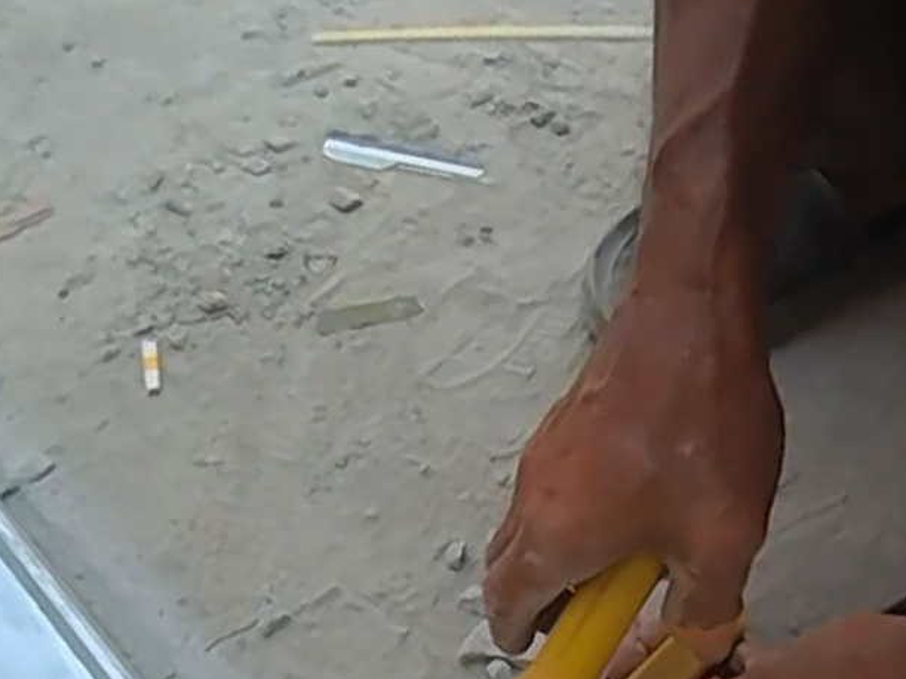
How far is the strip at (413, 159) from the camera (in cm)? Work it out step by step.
Endpoints: (322, 147), (485, 174)
Real size ≈ 10.4 cm
Size in the image = √((485 - 322)² + (174 - 147)²) = 165 px
Focal length ≈ 1060 px
Distance = focal length × real size / size in the image = 1060 × 10.4 / 165 = 66.8 cm
